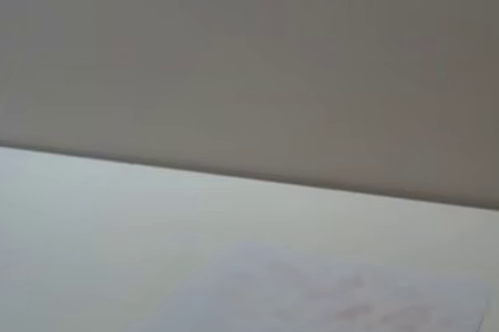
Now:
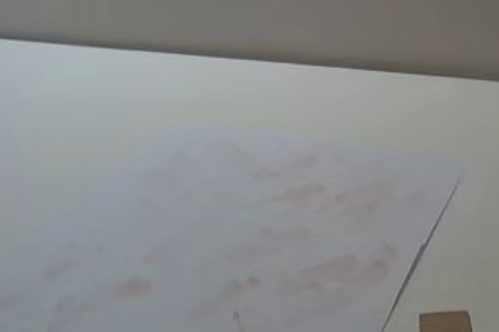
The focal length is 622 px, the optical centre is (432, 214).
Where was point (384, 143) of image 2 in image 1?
[421, 269]
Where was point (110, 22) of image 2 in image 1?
[175, 147]
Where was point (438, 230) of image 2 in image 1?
out of view
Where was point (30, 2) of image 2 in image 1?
[106, 127]
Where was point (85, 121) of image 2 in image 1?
[155, 238]
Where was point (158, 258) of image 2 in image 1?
out of view
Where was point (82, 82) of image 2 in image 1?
[149, 200]
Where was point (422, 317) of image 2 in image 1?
out of view
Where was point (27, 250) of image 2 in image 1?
out of view
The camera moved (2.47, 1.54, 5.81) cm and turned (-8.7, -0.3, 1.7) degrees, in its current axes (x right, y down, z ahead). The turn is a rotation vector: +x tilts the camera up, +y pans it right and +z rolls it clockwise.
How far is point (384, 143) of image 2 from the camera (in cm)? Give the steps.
Match in image 1: (421, 269)
Lens distortion: small
With the camera's turn undone = (421, 269) rotated by (8.7, 0.3, -1.7) degrees = (425, 175)
Parallax in x = 425 - 384 = 41 px
Pixels from centre = 425 - 432 = -7 px
Depth = (focal length * move right - pixels from centre * move ahead) / parallax = (622 * 2.47 - (-7) * 5.81) / 41 = (1536.34 - (-40.67)) / 41 = 1577.01 / 41 = 38.5 cm
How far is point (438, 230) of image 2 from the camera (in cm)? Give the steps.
Match in image 1: out of view, so can't triangulate
Depth by eye ≈ 32.3 cm
